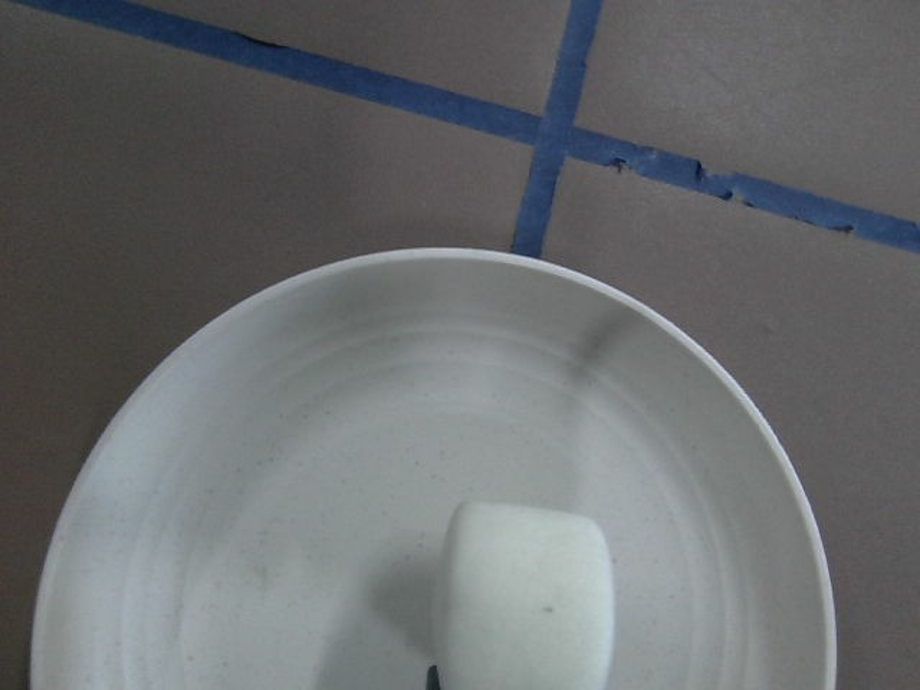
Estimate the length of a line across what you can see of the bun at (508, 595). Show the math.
True size ≈ 3.7 cm
Edges: (436, 595), (614, 595)
Apparent size = 614 - 436 = 178 px
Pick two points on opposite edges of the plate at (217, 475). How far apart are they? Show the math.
True size ≈ 18.3 cm
Edges: (82, 469), (792, 469)
Apparent size = 792 - 82 = 710 px
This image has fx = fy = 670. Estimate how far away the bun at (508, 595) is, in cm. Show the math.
Depth = focal length · true size / apparent size = 670 · 3.7 / 178 = 13.9 cm
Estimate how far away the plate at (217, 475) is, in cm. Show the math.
Depth = focal length · true size / apparent size = 670 · 18.3 / 710 = 17.3 cm
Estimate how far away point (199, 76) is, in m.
0.204
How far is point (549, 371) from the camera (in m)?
0.194
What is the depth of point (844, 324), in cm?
21.0
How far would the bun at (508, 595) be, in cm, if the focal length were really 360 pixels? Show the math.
Depth = focal length · true size / apparent size = 360 · 3.7 / 178 = 7.5 cm
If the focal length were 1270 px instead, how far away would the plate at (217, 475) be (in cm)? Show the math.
Depth = focal length · true size / apparent size = 1270 · 18.3 / 710 = 32.7 cm
